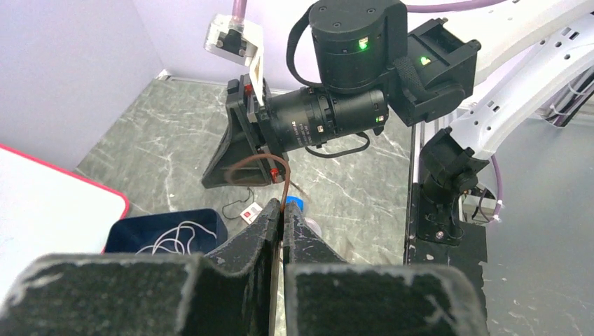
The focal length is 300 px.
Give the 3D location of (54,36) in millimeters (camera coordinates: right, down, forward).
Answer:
(-468, -258, 578)

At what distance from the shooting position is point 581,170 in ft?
1.888

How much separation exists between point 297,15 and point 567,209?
0.641 m

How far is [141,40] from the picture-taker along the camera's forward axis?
0.782 metres

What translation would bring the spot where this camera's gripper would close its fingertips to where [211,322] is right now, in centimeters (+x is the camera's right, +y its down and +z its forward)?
(-0.5, 0.3, -11.0)

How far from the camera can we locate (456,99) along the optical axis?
0.275 metres

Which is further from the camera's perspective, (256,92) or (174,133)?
(174,133)

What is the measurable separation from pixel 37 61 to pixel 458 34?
2.287 ft

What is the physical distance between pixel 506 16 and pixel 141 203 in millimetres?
630

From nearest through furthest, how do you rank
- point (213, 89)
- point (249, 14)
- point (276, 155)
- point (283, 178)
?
point (276, 155) < point (283, 178) < point (249, 14) < point (213, 89)

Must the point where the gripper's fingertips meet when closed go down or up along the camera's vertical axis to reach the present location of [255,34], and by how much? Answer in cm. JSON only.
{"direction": "up", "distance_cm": 12.6}

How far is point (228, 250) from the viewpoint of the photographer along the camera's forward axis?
85 mm

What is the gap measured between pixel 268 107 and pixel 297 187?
1.112 feet

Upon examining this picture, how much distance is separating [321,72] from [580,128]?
0.701m

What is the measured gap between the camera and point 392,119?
2.276 ft

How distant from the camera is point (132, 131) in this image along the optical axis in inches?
28.54

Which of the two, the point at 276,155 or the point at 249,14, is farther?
the point at 249,14

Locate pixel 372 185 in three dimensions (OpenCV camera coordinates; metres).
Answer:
(0.148, 0.031, 0.588)

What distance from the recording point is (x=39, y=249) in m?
0.453

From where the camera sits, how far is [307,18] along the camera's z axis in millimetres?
239

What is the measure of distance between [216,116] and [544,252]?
0.700m

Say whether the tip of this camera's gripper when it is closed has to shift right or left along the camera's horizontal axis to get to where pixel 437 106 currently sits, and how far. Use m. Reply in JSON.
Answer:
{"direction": "right", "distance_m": 0.135}

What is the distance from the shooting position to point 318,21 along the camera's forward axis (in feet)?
0.732

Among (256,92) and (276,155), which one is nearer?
(256,92)

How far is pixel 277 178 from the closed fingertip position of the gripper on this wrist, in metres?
0.162

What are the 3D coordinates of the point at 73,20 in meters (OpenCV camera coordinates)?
(-0.452, -0.302, 0.605)

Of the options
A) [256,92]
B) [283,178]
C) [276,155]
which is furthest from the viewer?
[283,178]
